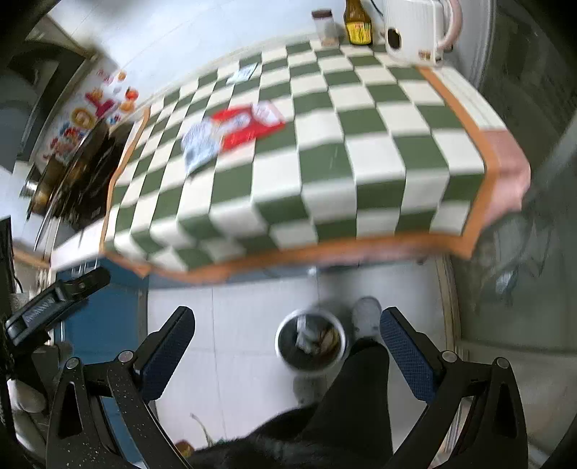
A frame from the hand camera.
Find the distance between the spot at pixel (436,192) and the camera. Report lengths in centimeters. 27.8
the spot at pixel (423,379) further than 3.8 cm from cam yes
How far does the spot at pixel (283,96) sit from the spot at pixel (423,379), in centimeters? 48.3
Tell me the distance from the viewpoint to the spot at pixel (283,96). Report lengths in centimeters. 37.9
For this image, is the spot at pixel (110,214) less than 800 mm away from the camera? yes
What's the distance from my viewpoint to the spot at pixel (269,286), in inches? 42.7
